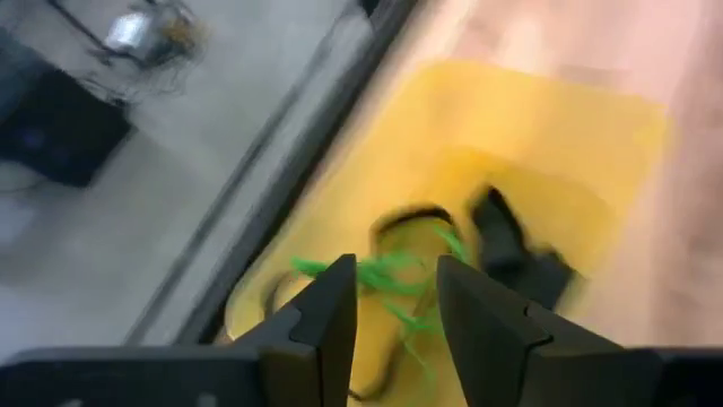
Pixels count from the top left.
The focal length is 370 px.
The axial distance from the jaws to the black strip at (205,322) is 103mm.
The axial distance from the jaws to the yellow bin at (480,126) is 128mm.
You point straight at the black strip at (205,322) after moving 116mm to the left and 98mm down.
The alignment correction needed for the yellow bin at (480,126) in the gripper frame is 60mm to the right and 26mm up.
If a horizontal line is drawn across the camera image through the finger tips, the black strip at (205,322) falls below it.
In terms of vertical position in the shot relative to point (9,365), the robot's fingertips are further up.
